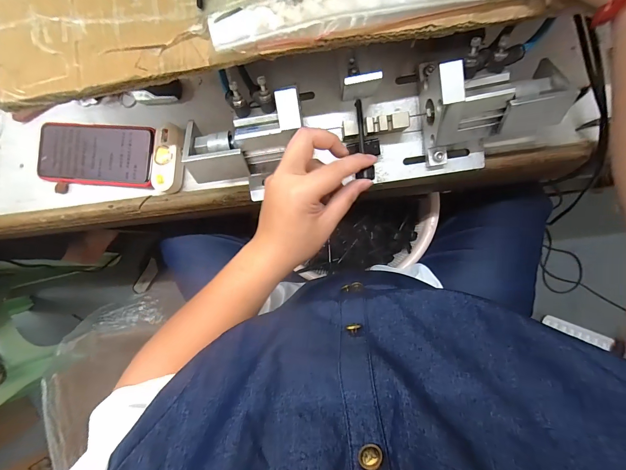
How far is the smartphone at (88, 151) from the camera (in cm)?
39.7
